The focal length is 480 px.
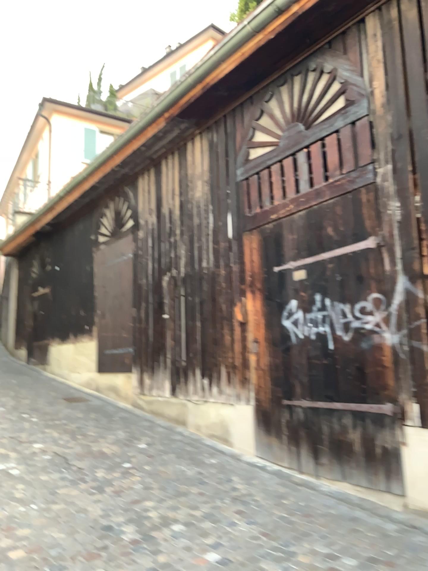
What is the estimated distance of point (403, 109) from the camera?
3.93 metres

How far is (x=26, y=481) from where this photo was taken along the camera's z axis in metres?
4.34

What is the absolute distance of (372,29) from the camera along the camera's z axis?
4.22 metres

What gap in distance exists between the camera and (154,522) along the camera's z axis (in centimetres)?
356

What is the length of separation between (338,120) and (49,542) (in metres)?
4.17

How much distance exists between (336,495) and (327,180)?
9.34ft

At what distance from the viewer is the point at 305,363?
4703mm

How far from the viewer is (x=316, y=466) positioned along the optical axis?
4.52 meters

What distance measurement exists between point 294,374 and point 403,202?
6.44ft

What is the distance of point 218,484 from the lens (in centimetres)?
440

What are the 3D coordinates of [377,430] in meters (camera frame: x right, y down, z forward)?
(1.35, 1.22, 4.00)

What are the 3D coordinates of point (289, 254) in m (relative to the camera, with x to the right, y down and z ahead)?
(0.77, -0.30, 4.95)

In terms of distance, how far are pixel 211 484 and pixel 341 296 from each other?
2080 millimetres

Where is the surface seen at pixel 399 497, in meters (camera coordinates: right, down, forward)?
(1.46, 1.69, 3.81)

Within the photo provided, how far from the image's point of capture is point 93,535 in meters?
3.33

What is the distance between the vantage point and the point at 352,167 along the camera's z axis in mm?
4344

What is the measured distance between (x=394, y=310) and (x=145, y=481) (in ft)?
8.82

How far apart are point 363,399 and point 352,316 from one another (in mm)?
714
